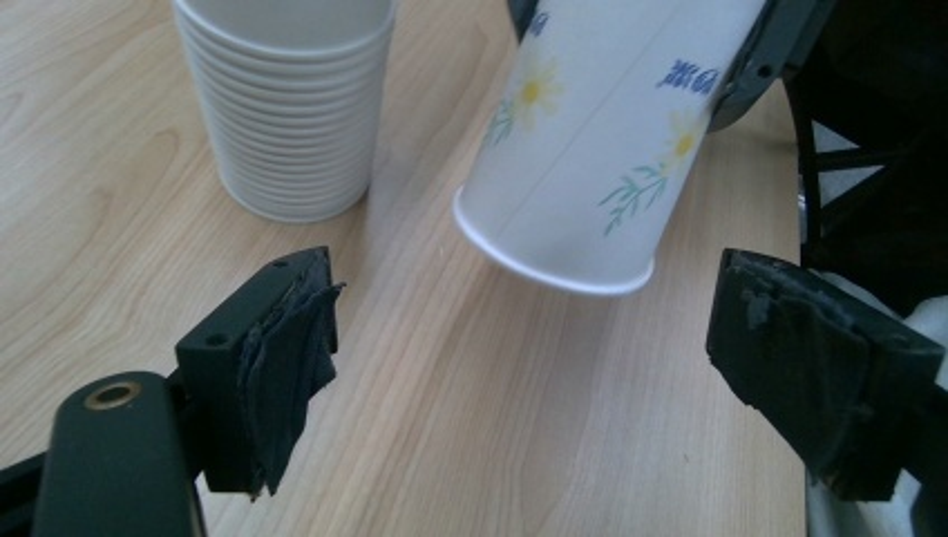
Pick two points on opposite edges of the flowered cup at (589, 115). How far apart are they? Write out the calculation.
Physical span ≈ 5.3 cm
Edge pixels: (511, 82), (692, 158)
Apparent span = √((692 − 511)² + (158 − 82)²) = 196 px
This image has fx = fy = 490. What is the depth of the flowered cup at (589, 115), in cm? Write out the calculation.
Distance = focal length × physical span ÷ apparent span = 490 × 5.3 ÷ 196 = 13.2 cm
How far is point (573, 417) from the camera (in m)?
0.217
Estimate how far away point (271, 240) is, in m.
0.219
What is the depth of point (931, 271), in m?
0.317
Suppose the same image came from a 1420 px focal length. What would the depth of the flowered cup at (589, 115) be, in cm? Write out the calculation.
Distance = focal length × physical span ÷ apparent span = 1420 × 5.3 ÷ 196 = 38.4 cm
